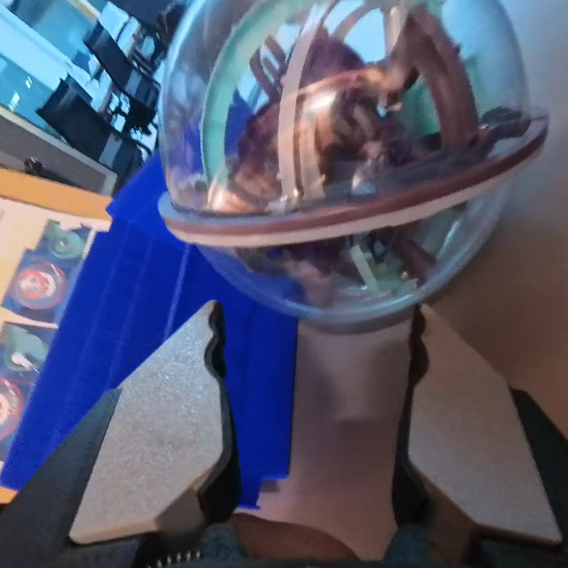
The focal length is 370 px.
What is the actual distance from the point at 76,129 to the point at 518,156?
3.031 m

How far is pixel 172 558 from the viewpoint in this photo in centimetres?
6.1

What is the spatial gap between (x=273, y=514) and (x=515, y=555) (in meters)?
0.191

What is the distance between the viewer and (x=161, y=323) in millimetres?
406

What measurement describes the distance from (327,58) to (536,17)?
230mm

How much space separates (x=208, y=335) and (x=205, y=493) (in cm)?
5.2

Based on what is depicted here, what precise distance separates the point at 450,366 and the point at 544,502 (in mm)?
39

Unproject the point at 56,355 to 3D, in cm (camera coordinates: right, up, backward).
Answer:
(-19.5, -6.6, -33.2)

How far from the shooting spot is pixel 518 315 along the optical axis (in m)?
0.163

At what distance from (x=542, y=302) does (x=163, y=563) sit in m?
0.176

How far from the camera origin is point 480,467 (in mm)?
63

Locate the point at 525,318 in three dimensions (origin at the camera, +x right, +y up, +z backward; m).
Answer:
(0.112, -0.017, -0.160)

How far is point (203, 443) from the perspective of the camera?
0.073 metres

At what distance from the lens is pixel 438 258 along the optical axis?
12.5 centimetres

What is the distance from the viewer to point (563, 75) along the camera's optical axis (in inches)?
8.29

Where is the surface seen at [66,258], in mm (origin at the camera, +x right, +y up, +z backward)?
(-233, 21, -430)

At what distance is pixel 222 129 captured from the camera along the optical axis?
0.122m

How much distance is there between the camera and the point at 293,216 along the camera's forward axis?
102 millimetres
